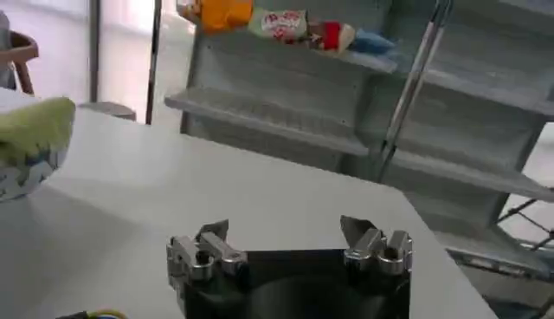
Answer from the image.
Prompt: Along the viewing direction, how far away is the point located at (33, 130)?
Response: 27.6 centimetres.

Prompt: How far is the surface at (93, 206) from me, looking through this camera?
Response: 37.8 centimetres.

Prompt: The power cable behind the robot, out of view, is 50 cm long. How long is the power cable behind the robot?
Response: The power cable is 50 cm long.

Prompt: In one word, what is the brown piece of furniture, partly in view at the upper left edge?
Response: Chair

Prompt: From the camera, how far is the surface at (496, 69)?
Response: 144.9 centimetres.

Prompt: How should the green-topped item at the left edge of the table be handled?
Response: Grip it gently by its sides, since it looks soft and could be squashed.

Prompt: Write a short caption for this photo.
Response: Gripper facing a white table and shelves

